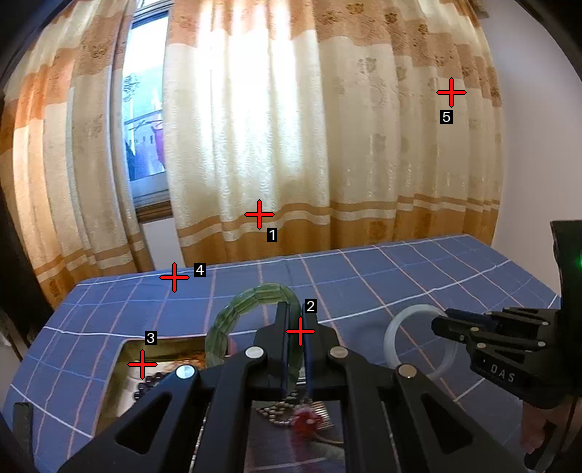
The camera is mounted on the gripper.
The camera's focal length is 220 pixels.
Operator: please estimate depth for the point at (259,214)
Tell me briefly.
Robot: The point at (259,214) sits about 725 mm away.
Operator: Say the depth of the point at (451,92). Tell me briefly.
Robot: About 670 mm from the camera.
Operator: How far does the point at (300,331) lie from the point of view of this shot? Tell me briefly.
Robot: 109 mm or so.
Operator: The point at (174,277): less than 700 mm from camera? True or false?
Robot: true
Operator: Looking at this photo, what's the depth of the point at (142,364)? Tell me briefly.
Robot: 212 mm from the camera.
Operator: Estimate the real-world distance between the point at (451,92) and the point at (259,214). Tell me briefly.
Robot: It's about 1102 mm.
